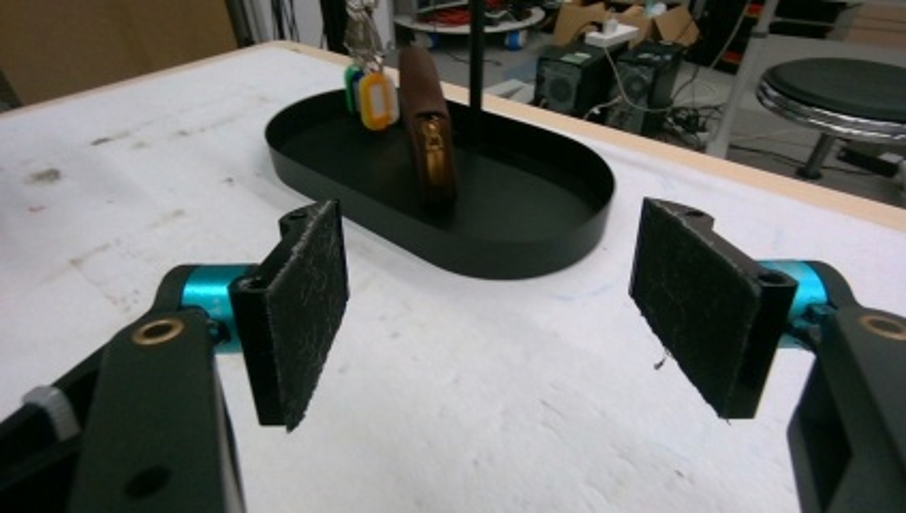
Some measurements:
[request] From this view, does the brown leather pouch appear wider than 2.5 inches? Return a boolean.
[reply] false
[request] is the black tray at (520, 227) down or up from the brown leather pouch in the frame
[reply] down
